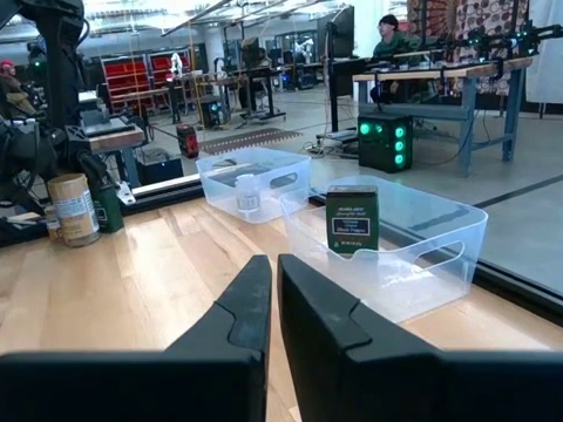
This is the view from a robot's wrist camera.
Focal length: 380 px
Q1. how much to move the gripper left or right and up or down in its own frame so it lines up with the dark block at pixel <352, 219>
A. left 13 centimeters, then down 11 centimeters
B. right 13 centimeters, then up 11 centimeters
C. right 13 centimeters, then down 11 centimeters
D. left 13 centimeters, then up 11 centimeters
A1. C. right 13 centimeters, then down 11 centimeters

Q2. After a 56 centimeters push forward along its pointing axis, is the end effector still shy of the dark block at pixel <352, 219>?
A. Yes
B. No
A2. B. No

